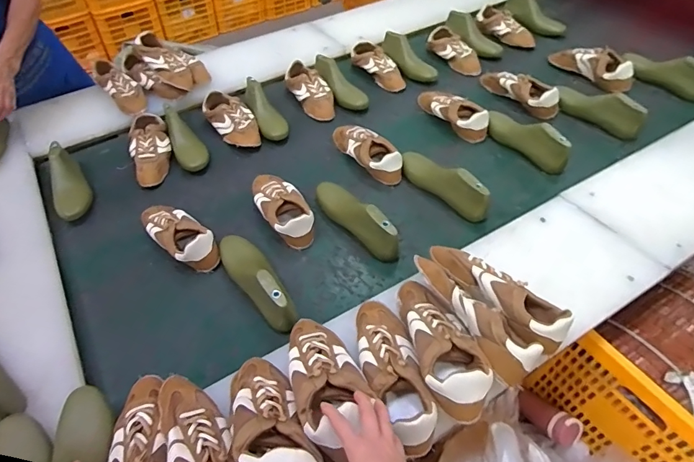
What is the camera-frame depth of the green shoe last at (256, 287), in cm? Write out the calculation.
Edges: (223, 237), (294, 324)
Real size across the line of sight ~ 22.0 cm
Apparent size = sqrt((294 - 223)**2 + (324 - 237)**2) = 112 px
Focal length ~ 420 px
Depth = focal length * real size / apparent size = 420 * 22.0 / 112 = 82.5 cm
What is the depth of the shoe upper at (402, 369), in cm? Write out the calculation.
Edges: (365, 302), (425, 455)
Real size across the line of sight ~ 25.4 cm
Apparent size = sqrt((425 - 365)**2 + (455 - 302)**2) = 164 px
Depth = focal length * real size / apparent size = 420 * 25.4 / 164 = 65.0 cm
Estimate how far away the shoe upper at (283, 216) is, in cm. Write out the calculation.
Edges: (257, 175), (312, 242)
Real size across the line of sight ~ 19.7 cm
Apparent size = sqrt((312 - 257)**2 + (242 - 175)**2) = 87 px
Depth = focal length * real size / apparent size = 420 * 19.7 / 87 = 95.1 cm
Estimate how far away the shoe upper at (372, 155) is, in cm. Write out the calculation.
Edges: (336, 127), (401, 179)
Real size across the line of sight ~ 21.4 cm
Apparent size = sqrt((401 - 336)**2 + (179 - 127)**2) = 83 px
Depth = focal length * real size / apparent size = 420 * 21.4 / 83 = 108.3 cm
